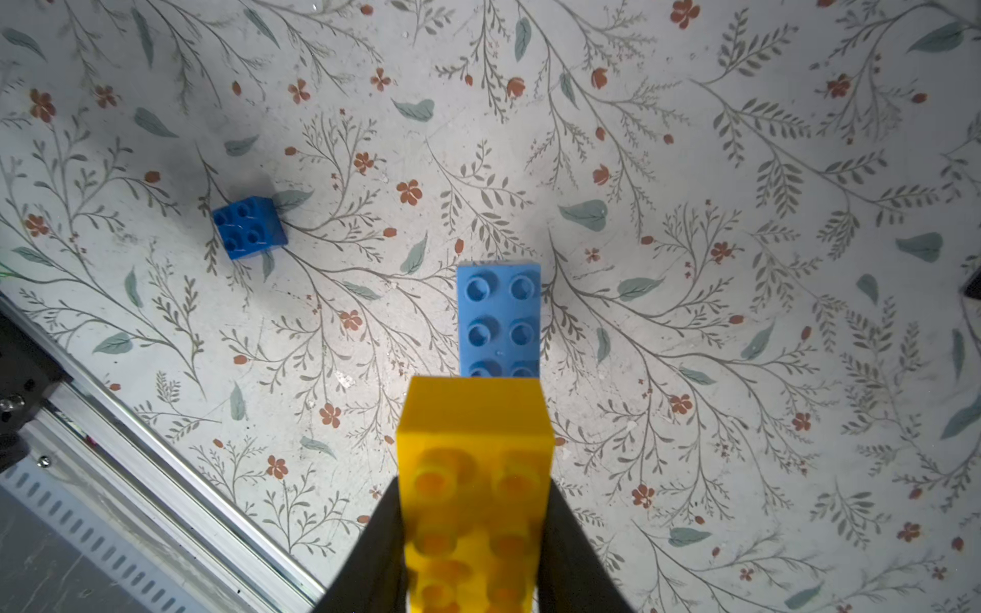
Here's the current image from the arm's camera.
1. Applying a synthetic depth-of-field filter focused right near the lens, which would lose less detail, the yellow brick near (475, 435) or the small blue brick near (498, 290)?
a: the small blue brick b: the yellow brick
b
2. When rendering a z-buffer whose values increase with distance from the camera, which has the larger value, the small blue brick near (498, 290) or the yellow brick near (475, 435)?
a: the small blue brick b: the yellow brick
a
